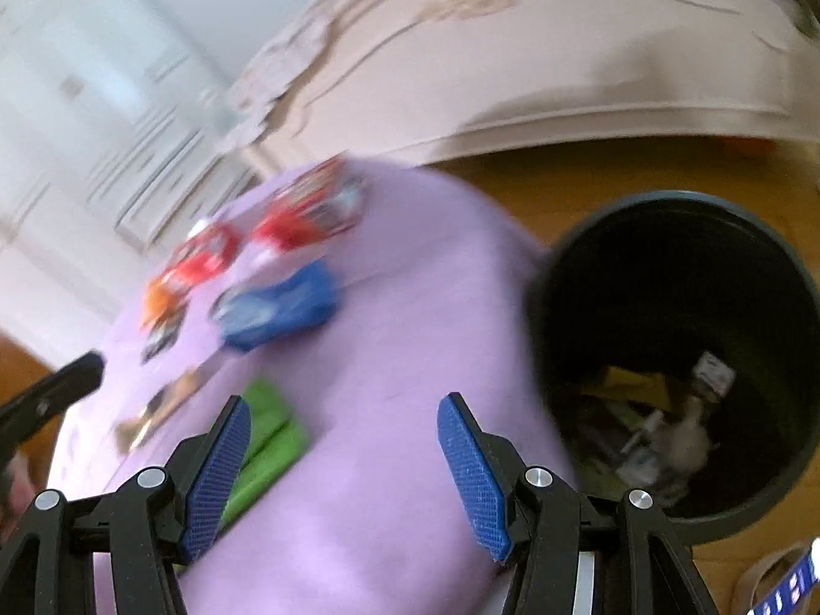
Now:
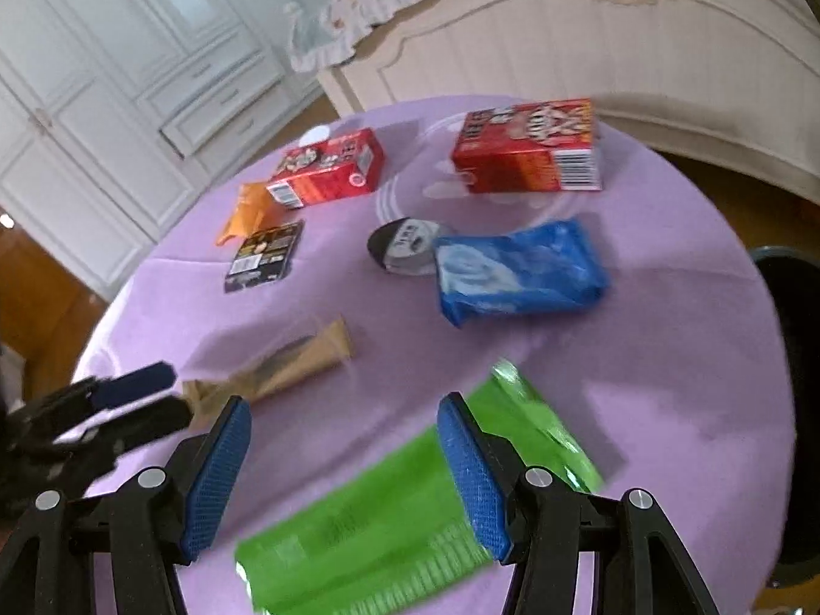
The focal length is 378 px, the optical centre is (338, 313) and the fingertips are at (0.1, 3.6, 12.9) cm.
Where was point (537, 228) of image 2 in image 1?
[299, 271]
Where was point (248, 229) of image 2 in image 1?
[156, 314]
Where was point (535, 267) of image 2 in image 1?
[292, 301]
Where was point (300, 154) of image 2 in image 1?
[184, 247]
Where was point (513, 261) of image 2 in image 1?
[278, 302]
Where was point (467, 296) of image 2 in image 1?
[234, 334]
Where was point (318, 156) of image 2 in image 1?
[190, 249]
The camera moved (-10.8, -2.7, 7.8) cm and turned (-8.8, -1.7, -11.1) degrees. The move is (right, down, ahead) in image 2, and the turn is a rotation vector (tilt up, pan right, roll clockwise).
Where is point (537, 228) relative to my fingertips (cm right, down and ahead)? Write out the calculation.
In image 1: (299, 271)
Lens distortion: too large to triangulate
Estimated depth: about 16.8 cm
Right of the camera: about 10.0 cm
Down from the camera: about -4.3 cm
From the fingertips = (right, down, depth) - fingertips = (10.0, -4.3, 16.8) - (0.1, 3.6, 12.9) = (9.9, -7.9, 3.9) cm
Between the fingers? no
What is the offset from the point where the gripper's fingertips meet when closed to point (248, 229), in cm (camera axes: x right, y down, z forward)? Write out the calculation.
In image 1: (156, 314)
Lens distortion: too large to triangulate
Estimated depth: about 30.7 cm
Right of the camera: about -7.6 cm
Down from the camera: about -7.1 cm
From the fingertips = (right, down, depth) - fingertips = (-7.6, -7.1, 30.7) - (0.1, 3.6, 12.9) = (-7.7, -10.7, 17.8) cm
Between the fingers? no
